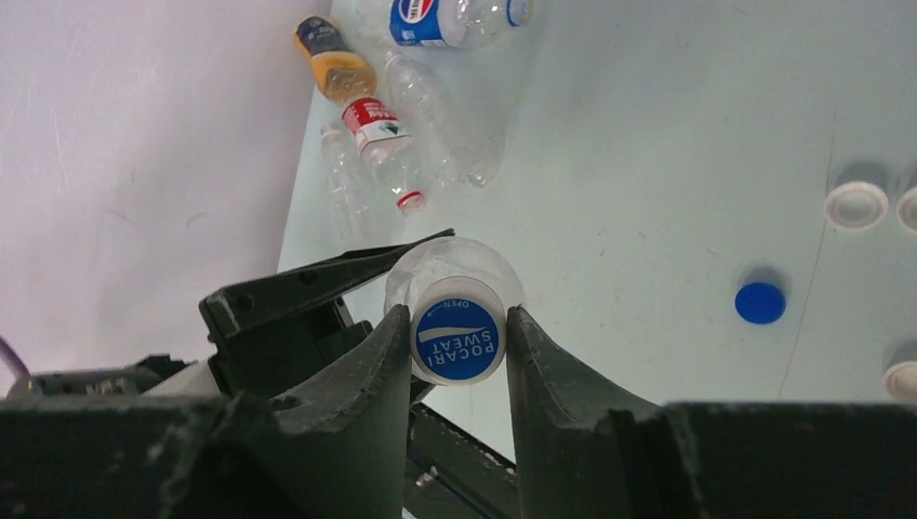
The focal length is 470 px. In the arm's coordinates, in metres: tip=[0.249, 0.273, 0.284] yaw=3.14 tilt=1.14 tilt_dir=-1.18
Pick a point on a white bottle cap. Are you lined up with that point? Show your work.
White bottle cap: pixel (460, 313)
Where the gripper would land, going straight down: (695, 311)
Gap right in the picture: about 0.013 m (measured in the arm's xy plane; from this camera angle, the point appears left of the landing spot)
Gap up in the picture: about 0.001 m
Picture right, in the arm's axes = (cos(yaw), sin(yaw)) = (cos(3.14), sin(3.14)) = (-1.000, 0.002)
Picture up, in the arm's axes = (-sin(yaw), cos(yaw)) = (-0.002, -1.000)
Move = gap right * picture right + gap up * picture up = 0.013 * (-1.000, 0.002) + 0.001 * (-0.002, -1.000) = (-0.013, -0.001) m
Target = tip + move = (0.249, 0.273) + (-0.013, -0.001) = (0.236, 0.272) m
Length of the move = sqrt((-0.013)^2 + (-0.001)^2) = 0.013 m
Lined up (within 0.02 m)? 0.013 < 0.02, so yes
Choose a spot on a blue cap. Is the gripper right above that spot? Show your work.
Blue cap: pixel (759, 297)
Where the gripper would land, going straight down: (695, 311)
Gap right in the picture: about 0.044 m
Gap up in the picture: about 0.009 m
Picture right, in the arm's axes = (cos(yaw), sin(yaw)) = (cos(3.14), sin(3.14)) = (-1.000, 0.002)
Picture up, in the arm's axes = (-sin(yaw), cos(yaw)) = (-0.002, -1.000)
Move = gap right * picture right + gap up * picture up = 0.044 * (-1.000, 0.002) + 0.009 * (-0.002, -1.000) = (-0.044, -0.009) m
Target = tip + move = (0.249, 0.273) + (-0.044, -0.009) = (0.205, 0.264) m
Length of the move = sqrt((-0.044)^2 + (-0.009)^2) = 0.045 m
Lined up (within 0.02 m)? 0.045 >= 0.02, so no
